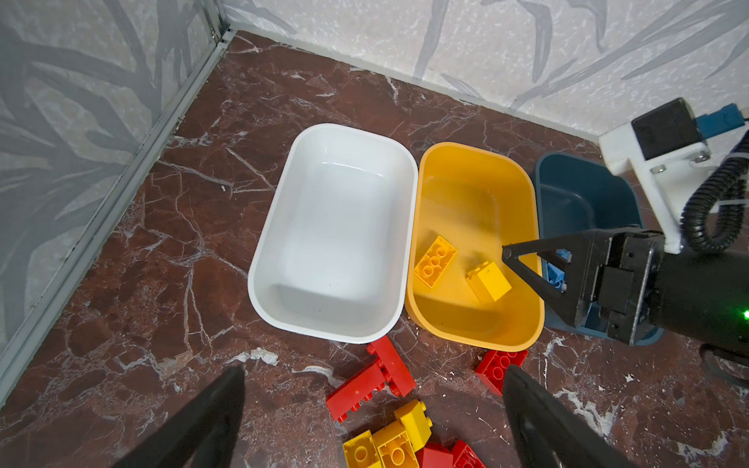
### Which ways, and how much each, should the gripper shift so its fingertips land on the yellow brick seen at (417, 424)?
A. 4.9 cm right / 20.4 cm down / 10.0 cm forward
B. 4.9 cm left / 20.4 cm down / 10.0 cm forward
C. 4.9 cm left / 20.4 cm up / 10.0 cm forward
D. 4.9 cm right / 20.4 cm up / 10.0 cm forward
A

### Would you say the yellow lego seen at (487, 281) is left or right of the gripper?
A. right
B. left
A

### In the approach direction, what's the distance between the fingertips and the yellow lego seen at (487, 281)?
A. 2.2 cm
B. 21.4 cm
C. 10.0 cm
D. 4.7 cm
B

